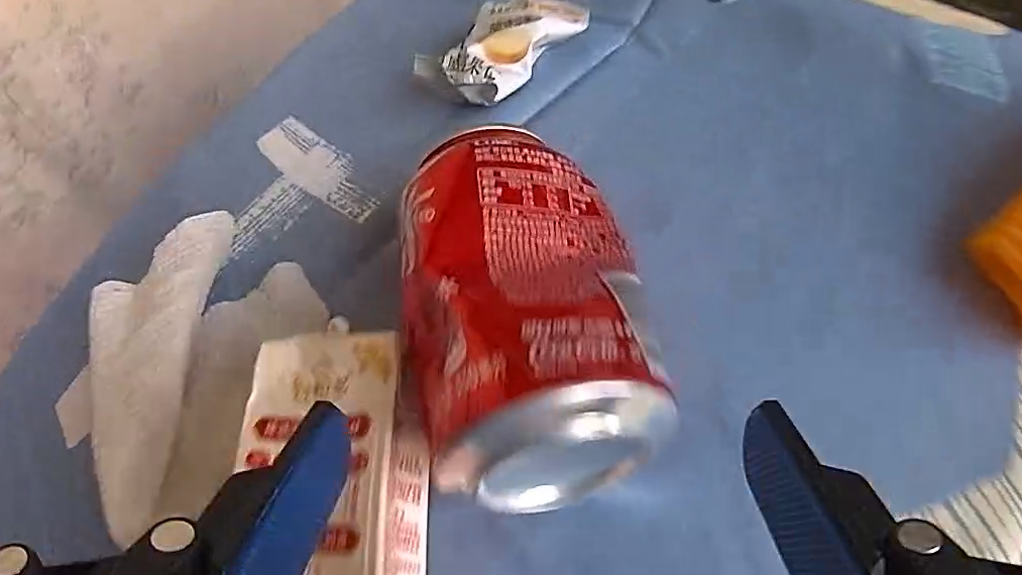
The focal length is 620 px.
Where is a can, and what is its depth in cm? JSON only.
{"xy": [532, 290], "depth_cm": 15.5}
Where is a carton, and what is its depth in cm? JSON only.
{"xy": [378, 551], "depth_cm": 14.3}
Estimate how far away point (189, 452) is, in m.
0.197
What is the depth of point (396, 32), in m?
0.358
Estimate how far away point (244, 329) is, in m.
0.234
